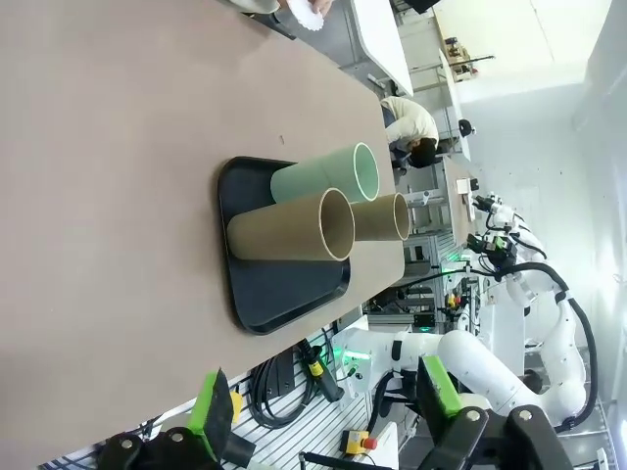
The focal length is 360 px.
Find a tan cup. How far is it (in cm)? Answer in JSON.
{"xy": [310, 227], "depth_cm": 38.9}
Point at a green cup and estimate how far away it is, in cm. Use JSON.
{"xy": [349, 170], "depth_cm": 48.0}
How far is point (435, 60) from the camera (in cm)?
352.6
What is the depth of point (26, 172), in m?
0.256
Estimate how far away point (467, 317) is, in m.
2.540
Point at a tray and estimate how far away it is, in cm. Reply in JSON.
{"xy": [272, 293], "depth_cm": 55.0}
